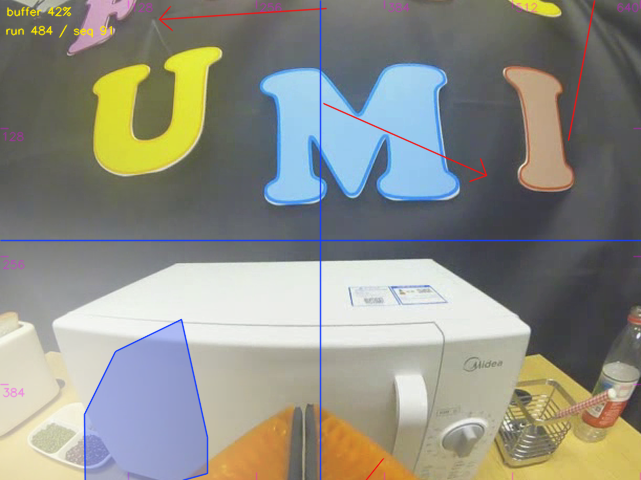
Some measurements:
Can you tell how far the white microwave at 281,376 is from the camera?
about 0.21 meters

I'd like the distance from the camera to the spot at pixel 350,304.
about 0.27 meters

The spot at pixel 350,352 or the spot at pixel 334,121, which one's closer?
the spot at pixel 350,352

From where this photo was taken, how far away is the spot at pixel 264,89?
about 0.60 meters

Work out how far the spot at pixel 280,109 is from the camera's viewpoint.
about 0.60 meters

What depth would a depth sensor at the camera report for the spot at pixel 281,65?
about 0.59 meters

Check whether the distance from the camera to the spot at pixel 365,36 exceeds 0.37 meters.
yes

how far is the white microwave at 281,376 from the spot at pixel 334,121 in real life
about 0.53 meters

